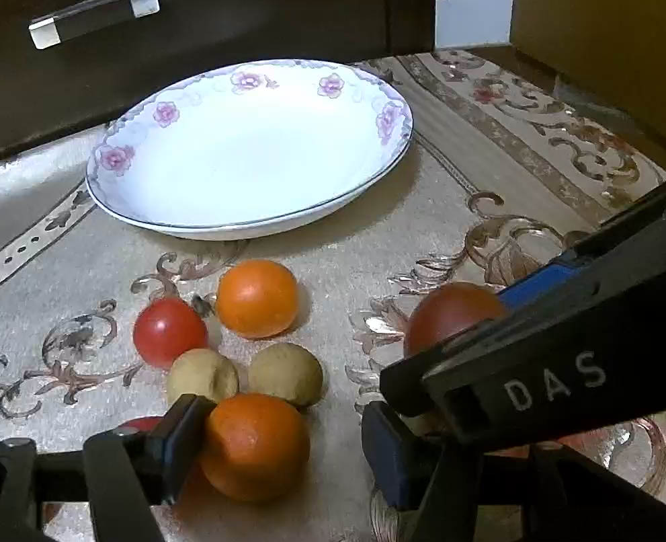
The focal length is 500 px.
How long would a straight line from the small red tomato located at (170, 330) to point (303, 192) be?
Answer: 11.0 cm
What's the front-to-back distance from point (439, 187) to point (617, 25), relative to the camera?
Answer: 37.3 cm
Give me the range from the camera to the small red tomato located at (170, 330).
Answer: 18.2 cm
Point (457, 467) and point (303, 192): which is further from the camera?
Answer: point (303, 192)
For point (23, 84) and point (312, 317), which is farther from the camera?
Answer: point (23, 84)
